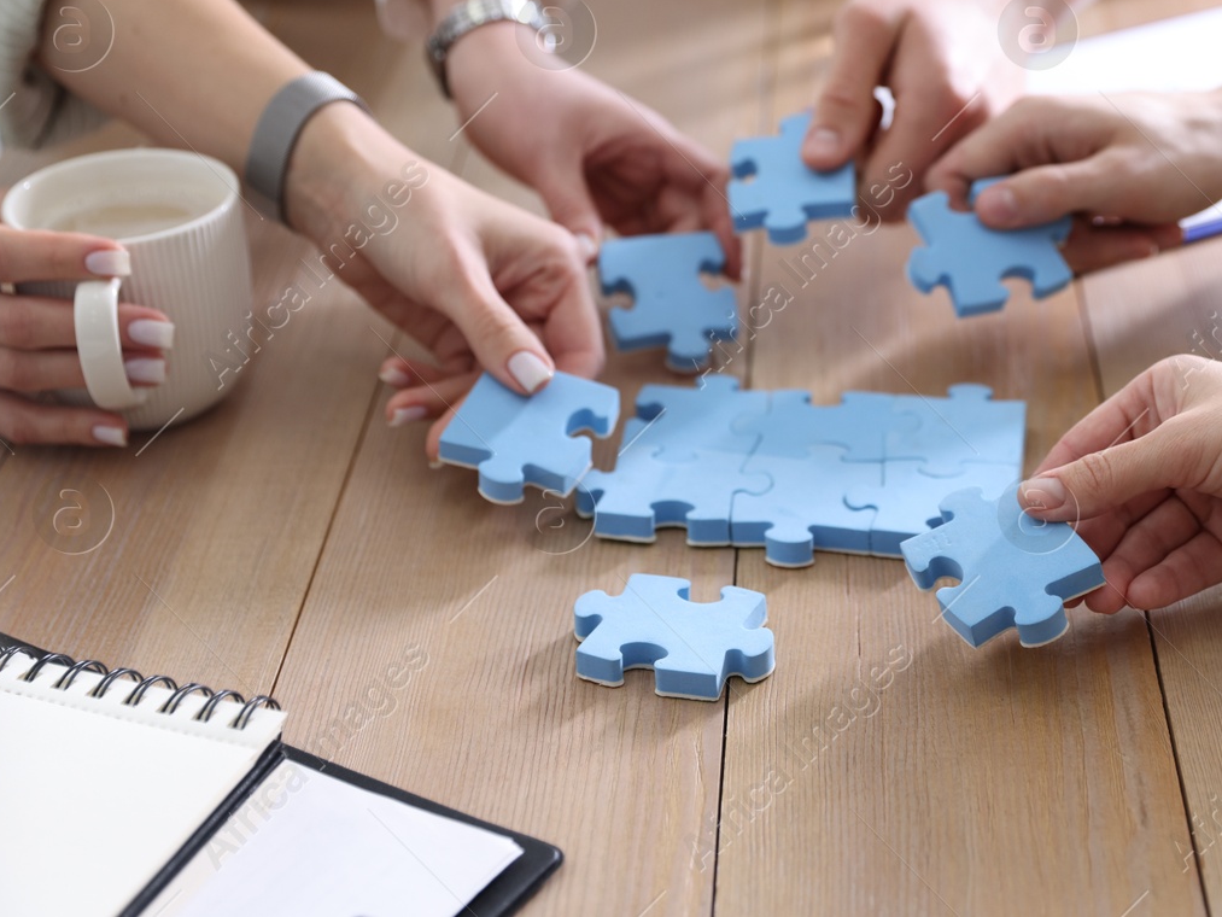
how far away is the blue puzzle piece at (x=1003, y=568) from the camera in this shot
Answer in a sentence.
The blue puzzle piece at (x=1003, y=568) appears at a camera distance of 28.6 in.
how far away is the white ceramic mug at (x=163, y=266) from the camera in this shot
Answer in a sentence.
The white ceramic mug at (x=163, y=266) appears at a camera distance of 32.1 in.
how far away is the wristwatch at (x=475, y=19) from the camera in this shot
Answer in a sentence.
The wristwatch at (x=475, y=19) appears at a camera distance of 38.5 in.
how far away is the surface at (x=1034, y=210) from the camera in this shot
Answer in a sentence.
The surface at (x=1034, y=210) appears at a camera distance of 35.0 in.
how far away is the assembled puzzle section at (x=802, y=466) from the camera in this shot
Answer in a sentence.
The assembled puzzle section at (x=802, y=466) appears at a camera distance of 31.6 in.
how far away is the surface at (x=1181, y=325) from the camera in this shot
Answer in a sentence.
The surface at (x=1181, y=325) appears at a camera distance of 34.9 in.
